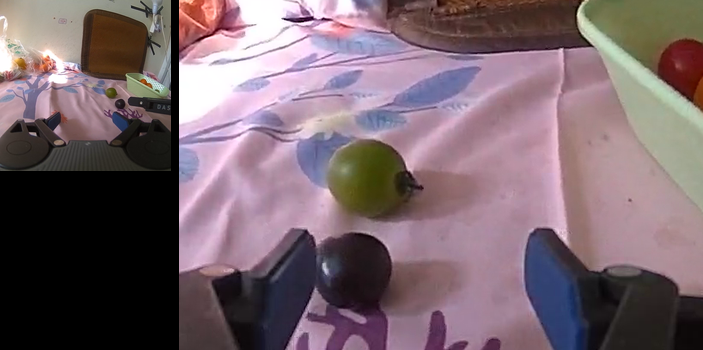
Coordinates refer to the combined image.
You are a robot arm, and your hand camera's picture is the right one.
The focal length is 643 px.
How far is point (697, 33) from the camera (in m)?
0.276
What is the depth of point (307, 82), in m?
0.354
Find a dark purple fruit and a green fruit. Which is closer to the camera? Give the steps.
Dark purple fruit: pixel (353, 269), depth ≈ 19.2 cm
Green fruit: pixel (365, 177), depth ≈ 23.0 cm
Depths: 19.2 < 23.0
Closer: dark purple fruit
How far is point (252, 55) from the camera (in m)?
0.409
